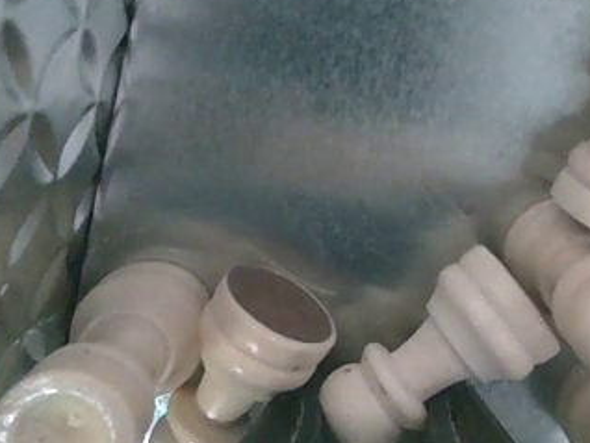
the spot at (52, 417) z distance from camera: 7.6 cm
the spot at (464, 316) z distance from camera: 8.2 cm
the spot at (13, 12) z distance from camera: 6.1 cm
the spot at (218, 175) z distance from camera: 9.4 cm
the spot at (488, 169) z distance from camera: 9.1 cm
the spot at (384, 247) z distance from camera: 9.4 cm
